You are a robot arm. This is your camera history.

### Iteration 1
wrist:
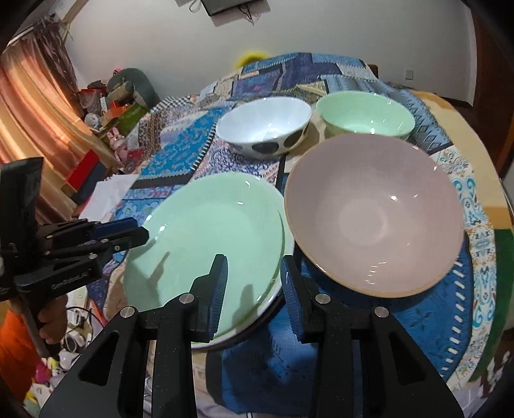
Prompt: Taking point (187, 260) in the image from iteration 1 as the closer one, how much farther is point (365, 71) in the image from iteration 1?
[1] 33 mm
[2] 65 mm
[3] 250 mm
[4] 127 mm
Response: 3


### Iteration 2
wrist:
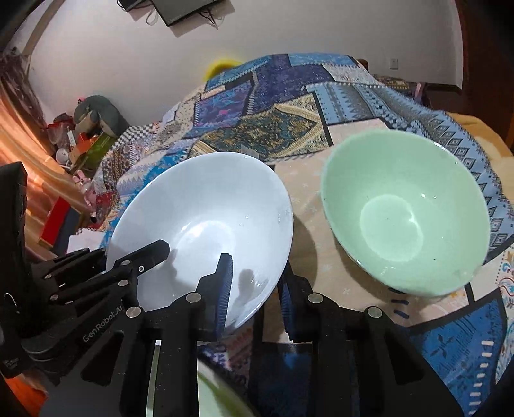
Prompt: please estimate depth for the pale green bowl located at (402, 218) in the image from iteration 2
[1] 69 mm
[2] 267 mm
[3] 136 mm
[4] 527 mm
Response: 3


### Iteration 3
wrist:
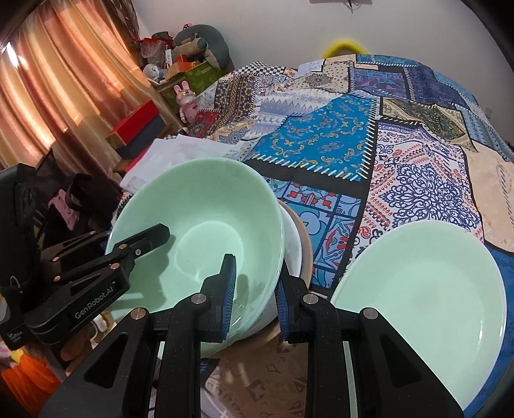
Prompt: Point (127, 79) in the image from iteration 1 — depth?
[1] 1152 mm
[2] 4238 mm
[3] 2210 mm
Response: 1

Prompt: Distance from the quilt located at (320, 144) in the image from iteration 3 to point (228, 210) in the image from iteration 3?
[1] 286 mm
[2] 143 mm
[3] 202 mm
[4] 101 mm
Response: 3

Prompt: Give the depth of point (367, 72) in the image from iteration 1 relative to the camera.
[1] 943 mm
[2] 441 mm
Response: 2

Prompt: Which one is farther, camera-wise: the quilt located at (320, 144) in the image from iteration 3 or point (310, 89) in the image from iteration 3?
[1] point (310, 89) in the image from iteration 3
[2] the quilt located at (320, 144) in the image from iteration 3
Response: 1

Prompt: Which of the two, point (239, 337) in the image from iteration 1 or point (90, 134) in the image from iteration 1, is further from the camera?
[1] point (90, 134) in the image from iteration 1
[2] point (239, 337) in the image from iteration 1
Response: 1

